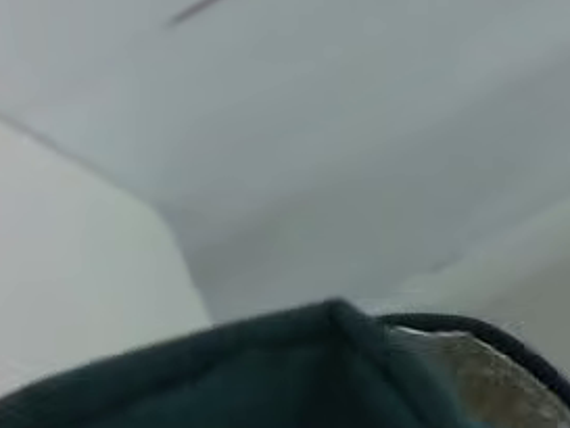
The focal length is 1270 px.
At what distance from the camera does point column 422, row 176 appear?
about 99.7 cm
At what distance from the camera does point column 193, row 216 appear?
about 88.6 cm
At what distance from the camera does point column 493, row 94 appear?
about 89.6 cm
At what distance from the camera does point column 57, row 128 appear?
about 69.0 cm
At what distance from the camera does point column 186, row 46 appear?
about 66.2 cm
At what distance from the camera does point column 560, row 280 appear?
about 149.4 cm
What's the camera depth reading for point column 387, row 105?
about 84.0 cm
